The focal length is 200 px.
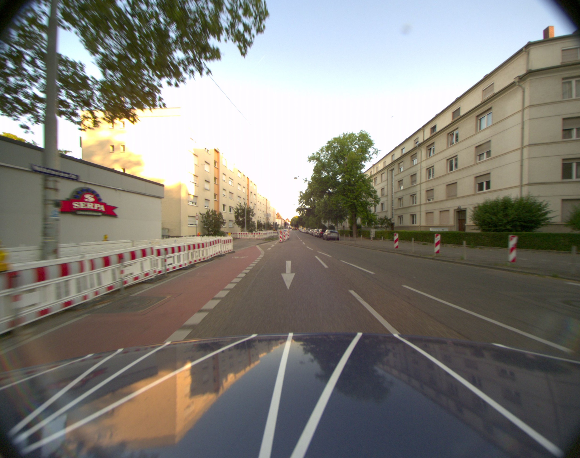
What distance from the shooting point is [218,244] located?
12258 mm

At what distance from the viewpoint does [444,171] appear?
2447cm

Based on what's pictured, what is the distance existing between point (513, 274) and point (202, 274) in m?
11.3

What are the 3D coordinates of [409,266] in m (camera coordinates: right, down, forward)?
(5.15, 1.52, 8.90)

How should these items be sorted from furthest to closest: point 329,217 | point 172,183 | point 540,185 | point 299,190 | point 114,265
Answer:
1. point 299,190
2. point 329,217
3. point 172,183
4. point 540,185
5. point 114,265

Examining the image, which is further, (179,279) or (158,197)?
(158,197)

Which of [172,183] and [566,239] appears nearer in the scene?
[566,239]

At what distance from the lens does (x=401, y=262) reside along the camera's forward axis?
32.7ft

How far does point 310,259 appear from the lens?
11.0m

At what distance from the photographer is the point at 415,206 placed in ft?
99.3

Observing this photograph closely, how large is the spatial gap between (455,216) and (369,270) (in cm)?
2172

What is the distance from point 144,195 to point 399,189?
1424 inches

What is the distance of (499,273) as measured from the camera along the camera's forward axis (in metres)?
7.43

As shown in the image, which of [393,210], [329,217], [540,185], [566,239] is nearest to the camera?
[566,239]

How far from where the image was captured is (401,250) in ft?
48.8

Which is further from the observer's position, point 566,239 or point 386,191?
point 386,191

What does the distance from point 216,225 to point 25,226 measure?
20.9 m

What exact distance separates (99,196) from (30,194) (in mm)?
2344

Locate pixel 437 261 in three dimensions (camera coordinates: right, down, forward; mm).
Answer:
(7159, 1482, 9996)

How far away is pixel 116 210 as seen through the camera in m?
10.2

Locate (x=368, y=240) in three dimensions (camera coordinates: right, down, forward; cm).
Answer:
(1068, 125, 2819)

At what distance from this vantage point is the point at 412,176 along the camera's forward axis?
31.3 metres

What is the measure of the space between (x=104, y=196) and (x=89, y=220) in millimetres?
1339
